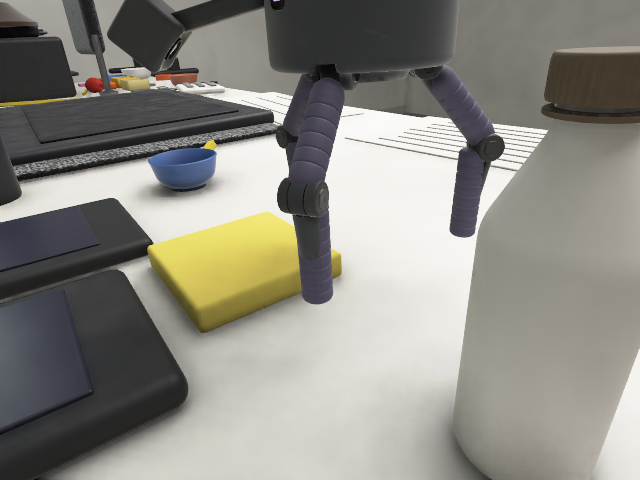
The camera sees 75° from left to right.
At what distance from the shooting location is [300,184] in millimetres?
152

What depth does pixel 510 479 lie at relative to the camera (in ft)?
0.464

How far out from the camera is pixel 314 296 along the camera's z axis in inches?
6.96

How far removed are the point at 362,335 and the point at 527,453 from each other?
10.1 cm

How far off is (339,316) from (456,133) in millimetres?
485

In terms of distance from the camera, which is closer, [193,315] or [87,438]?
[87,438]

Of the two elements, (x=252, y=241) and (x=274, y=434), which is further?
(x=252, y=241)

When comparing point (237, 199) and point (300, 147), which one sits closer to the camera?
point (300, 147)

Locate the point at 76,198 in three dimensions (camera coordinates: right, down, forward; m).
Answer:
(-0.261, -0.045, 0.447)

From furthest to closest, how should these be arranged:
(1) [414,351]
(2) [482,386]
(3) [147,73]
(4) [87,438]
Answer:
(3) [147,73] > (1) [414,351] > (4) [87,438] > (2) [482,386]

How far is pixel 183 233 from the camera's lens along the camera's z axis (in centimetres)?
35.2

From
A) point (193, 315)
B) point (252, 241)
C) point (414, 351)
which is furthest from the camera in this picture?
point (252, 241)

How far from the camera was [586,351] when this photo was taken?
112 millimetres

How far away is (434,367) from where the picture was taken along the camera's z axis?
199 mm

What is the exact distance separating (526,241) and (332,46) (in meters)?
0.097

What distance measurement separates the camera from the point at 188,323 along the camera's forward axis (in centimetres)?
23.9

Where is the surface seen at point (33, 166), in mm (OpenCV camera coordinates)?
(-370, -95, 538)

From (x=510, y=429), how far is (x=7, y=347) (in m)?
0.220

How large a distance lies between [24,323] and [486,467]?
225 millimetres

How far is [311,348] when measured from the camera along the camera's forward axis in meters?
0.215

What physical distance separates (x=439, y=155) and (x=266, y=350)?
0.395 m

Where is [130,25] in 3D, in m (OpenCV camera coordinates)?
(-0.077, -0.087, 0.169)

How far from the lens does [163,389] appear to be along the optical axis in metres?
0.176
